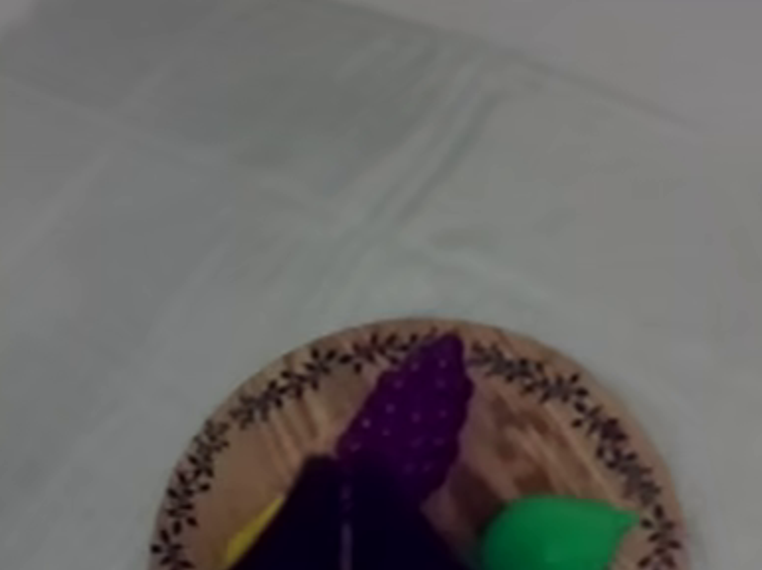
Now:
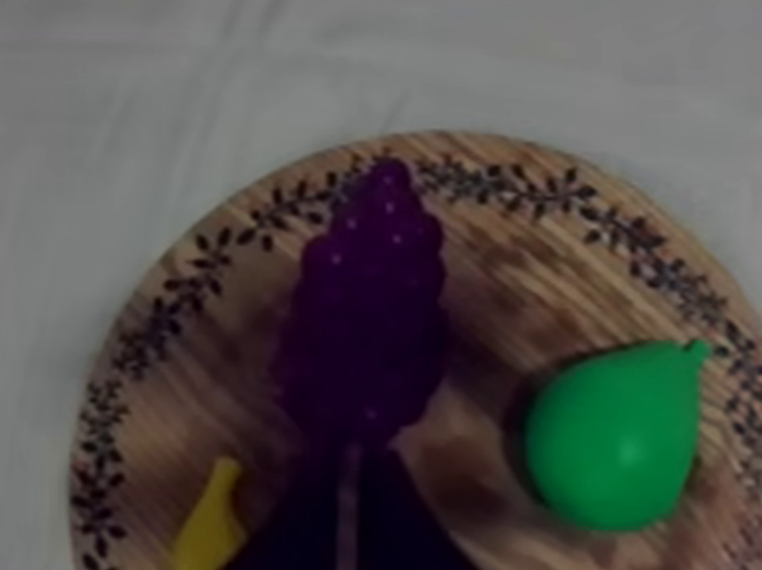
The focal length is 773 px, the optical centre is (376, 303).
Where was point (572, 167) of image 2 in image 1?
[577, 373]
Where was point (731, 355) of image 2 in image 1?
[653, 528]
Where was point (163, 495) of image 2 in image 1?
[232, 508]
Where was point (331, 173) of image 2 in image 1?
[414, 334]
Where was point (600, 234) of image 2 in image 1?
[583, 423]
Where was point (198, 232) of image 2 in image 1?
[315, 347]
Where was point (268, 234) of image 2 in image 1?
[360, 362]
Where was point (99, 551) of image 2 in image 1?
[174, 530]
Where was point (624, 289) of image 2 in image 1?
[588, 464]
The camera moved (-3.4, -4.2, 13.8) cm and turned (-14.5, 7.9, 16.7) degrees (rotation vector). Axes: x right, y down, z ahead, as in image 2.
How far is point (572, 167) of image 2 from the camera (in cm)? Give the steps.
Same point in image 1: (577, 373)
Lens distortion: too large to triangulate
Depth by eye ~ 31.7 cm
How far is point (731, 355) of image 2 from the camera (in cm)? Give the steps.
Same point in image 1: (653, 528)
Lens distortion: too large to triangulate
Depth by eye ~ 29.4 cm
